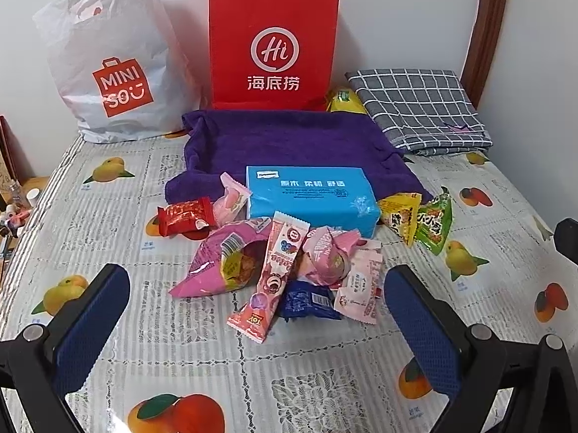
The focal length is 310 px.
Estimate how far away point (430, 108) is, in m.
0.615
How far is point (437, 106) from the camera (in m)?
0.623
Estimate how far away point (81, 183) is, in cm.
43.6
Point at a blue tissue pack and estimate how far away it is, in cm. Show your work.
Pixel: (310, 200)
Edge pixels: (247, 182), (377, 205)
Apparent size = sqrt((377 - 247)^2 + (205 - 182)^2) = 132 px
Actual size: about 15.7 cm
Depth = focal length * actual size / apparent size = 310 * 15.7 / 132 = 36.9 cm
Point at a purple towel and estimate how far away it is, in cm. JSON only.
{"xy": [287, 143], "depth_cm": 54.3}
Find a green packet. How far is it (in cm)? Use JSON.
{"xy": [434, 224], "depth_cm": 35.5}
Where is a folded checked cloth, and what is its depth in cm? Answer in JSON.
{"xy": [417, 108], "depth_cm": 60.8}
